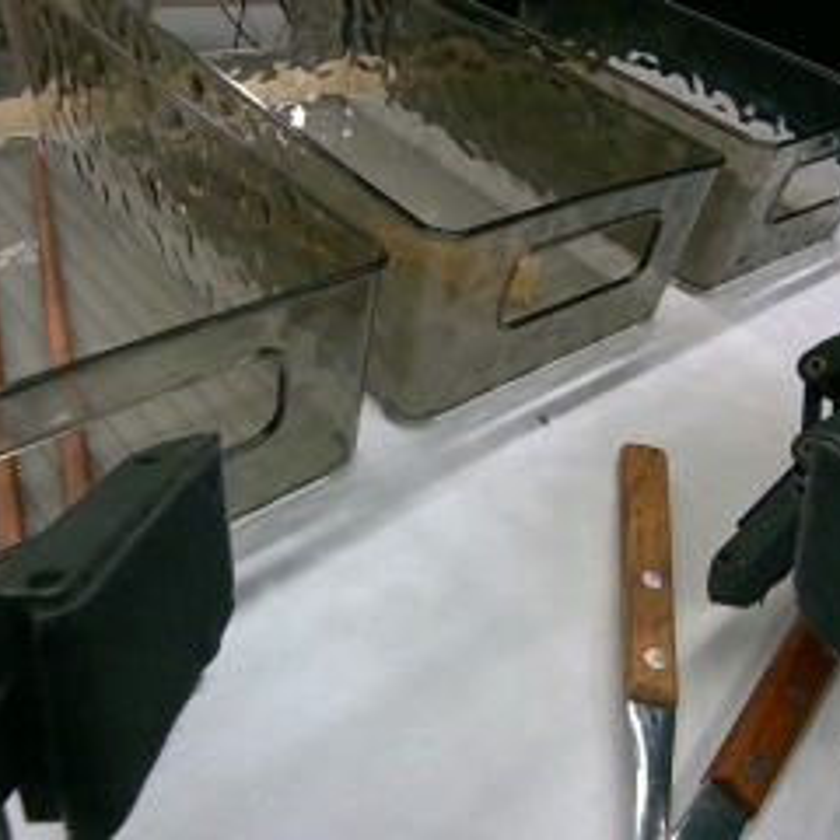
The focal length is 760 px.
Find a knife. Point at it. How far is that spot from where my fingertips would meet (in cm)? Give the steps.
Where the fingertips would meet: at (519, 471), depth ≈ 11.4 cm
Knife: at (747, 768), depth ≈ 18.2 cm
Forward = object depth - fingertip depth = 18.2 - 11.4 = 6.8 cm
Right of the fingertips ≈ 6.1 cm
Down from the fingertips ≈ 7.6 cm
Distance = √(forward² + right² + down²) = √(6.8² + 6.1² + 7.6²) = 11.9 cm
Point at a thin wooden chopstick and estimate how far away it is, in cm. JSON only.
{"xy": [61, 330], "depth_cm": 25.8}
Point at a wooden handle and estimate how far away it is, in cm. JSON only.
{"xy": [642, 463], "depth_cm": 25.8}
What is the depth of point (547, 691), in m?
0.200
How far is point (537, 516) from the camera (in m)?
0.245
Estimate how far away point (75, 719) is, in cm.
6.3
